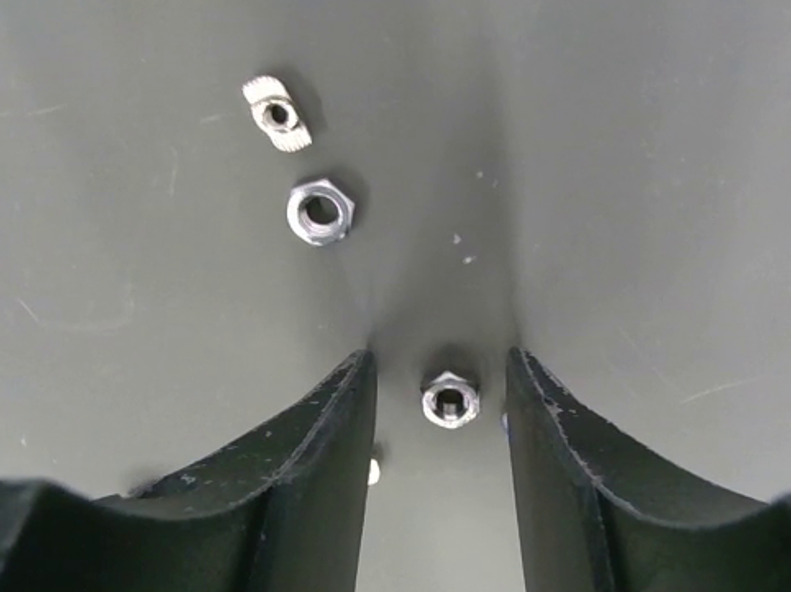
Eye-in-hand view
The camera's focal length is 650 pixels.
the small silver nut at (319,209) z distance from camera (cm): 14
